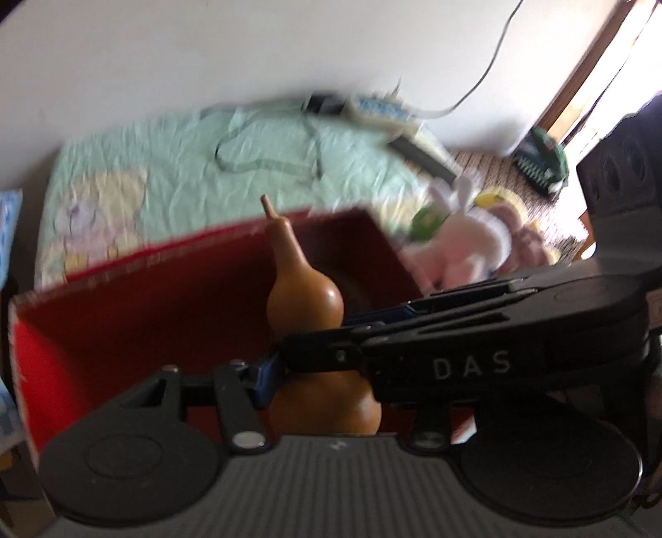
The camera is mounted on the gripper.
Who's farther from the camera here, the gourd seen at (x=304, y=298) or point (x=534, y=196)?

point (x=534, y=196)

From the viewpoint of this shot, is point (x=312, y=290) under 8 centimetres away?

nope

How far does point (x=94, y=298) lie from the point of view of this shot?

15.6 centimetres

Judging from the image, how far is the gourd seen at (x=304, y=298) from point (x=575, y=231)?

135.1 centimetres

